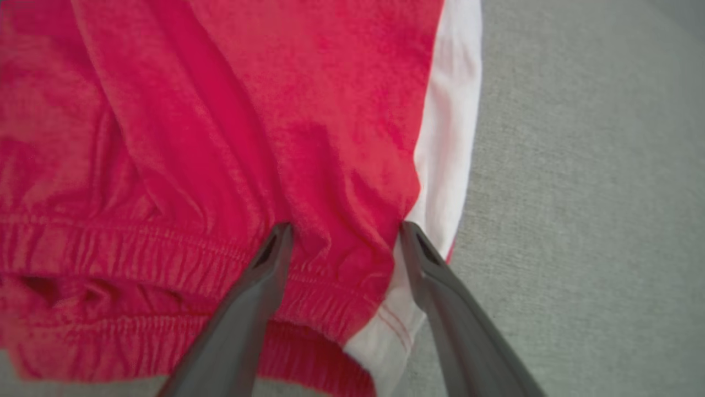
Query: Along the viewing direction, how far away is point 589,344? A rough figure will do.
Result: I'd estimate 12 cm.
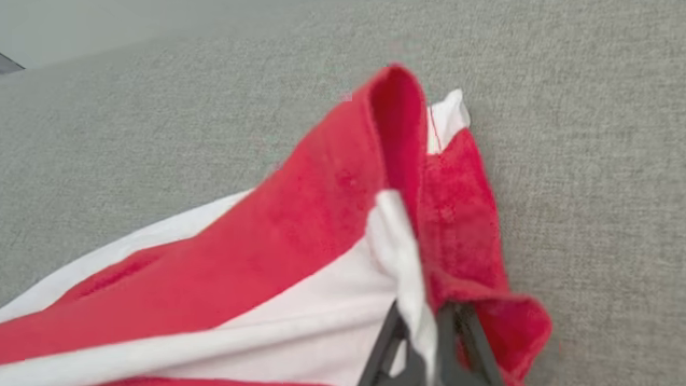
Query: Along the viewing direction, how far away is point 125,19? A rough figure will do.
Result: I'd estimate 91 cm.
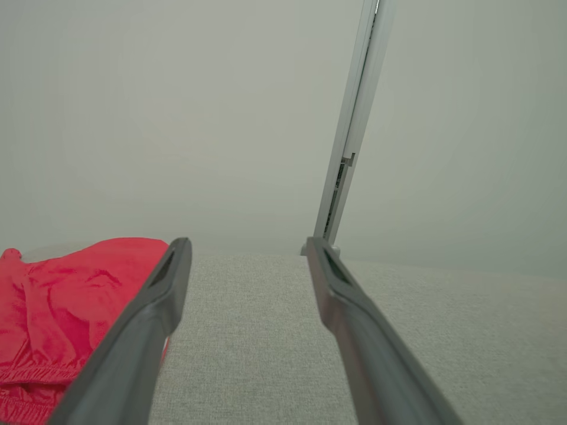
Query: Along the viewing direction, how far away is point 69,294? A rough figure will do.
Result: I'd estimate 29 cm.
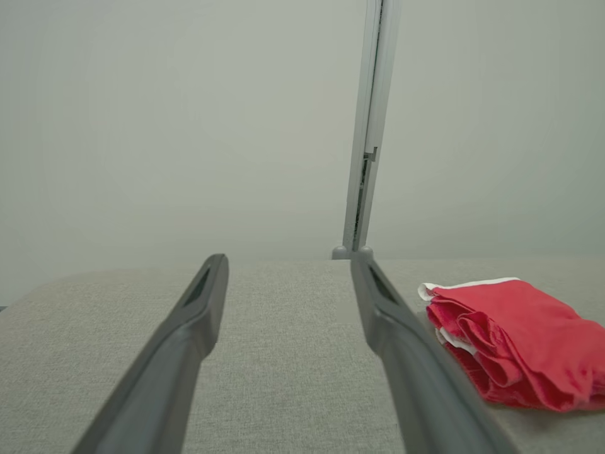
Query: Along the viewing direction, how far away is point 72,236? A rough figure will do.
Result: I'd estimate 75 cm.
